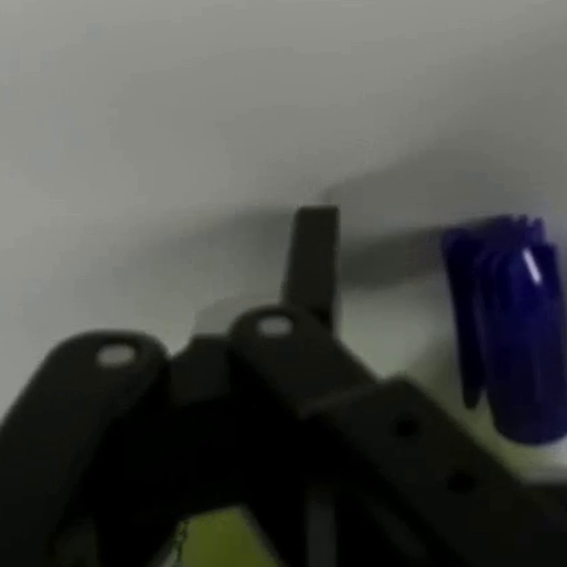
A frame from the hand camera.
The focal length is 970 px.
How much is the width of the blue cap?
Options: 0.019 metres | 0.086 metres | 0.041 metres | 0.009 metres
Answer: 0.019 metres
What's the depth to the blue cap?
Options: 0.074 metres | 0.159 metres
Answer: 0.159 metres
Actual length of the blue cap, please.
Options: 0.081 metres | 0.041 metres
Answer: 0.041 metres
